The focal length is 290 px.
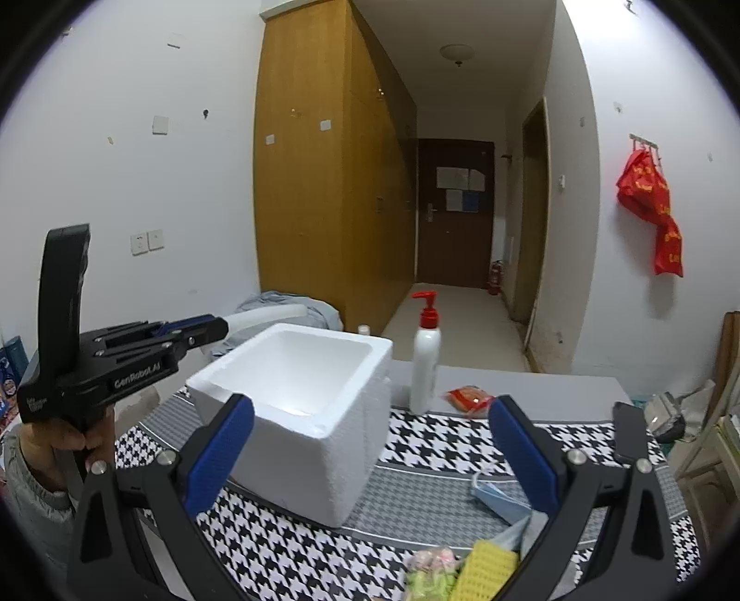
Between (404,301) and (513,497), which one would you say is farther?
(404,301)

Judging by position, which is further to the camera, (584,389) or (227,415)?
(584,389)

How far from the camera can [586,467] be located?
55 millimetres

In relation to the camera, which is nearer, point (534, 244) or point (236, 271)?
point (236, 271)

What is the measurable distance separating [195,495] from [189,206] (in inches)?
55.92

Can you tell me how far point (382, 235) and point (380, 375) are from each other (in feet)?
6.571

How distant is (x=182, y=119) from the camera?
33.99 inches

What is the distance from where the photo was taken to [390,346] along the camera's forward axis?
33.1cm

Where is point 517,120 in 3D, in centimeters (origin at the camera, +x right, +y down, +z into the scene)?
(158.4, -209.8, 221.7)

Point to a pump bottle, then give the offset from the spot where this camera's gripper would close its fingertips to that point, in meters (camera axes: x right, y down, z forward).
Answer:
[426, 365], offset (0.081, 0.039, 0.277)

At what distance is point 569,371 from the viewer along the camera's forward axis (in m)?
1.200

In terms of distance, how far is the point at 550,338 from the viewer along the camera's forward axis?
1559 millimetres

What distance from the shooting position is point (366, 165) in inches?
64.42

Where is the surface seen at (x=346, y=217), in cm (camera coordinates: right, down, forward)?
(-12.9, -51.7, 144.6)

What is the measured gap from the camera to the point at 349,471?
9.51 inches

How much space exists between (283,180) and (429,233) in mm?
2666

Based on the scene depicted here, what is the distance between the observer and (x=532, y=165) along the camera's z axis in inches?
81.96

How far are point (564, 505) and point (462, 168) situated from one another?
395.5 cm
